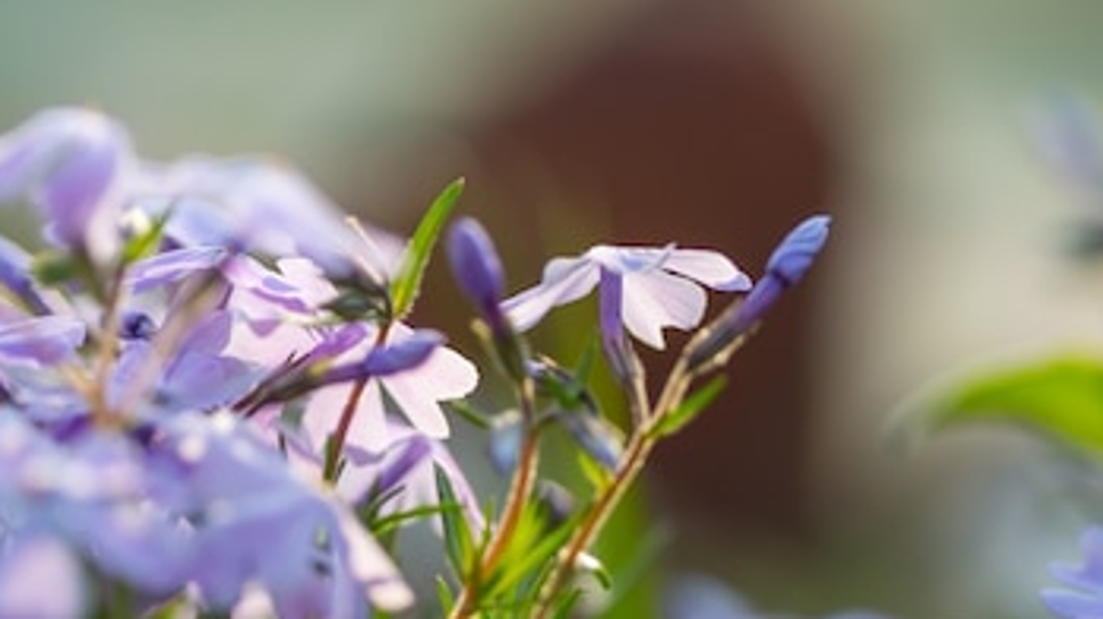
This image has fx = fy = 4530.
does the camera sit more than 0.46 meters from the flower bud located at <763, 292>
no
What's the z-distance of the spot at pixel <244, 532> from the camera, in meters? Digits only.
0.30
How far into the scene is the spot at pixel <286, 301>, counting from the camera, in meters? Digits only.
0.33
How far do you reckon the spot at pixel <58, 175> is from the flower bud located at <763, 292>, in meters? Digits only.
0.05
Measure how far the spot at pixel <244, 532> and the spot at pixel <286, 301> are from each other. In meters, please. Digits only.
0.04
What depth would a depth sensor at the camera report for the spot at pixel <58, 175>, in meters? Digits only.
0.31
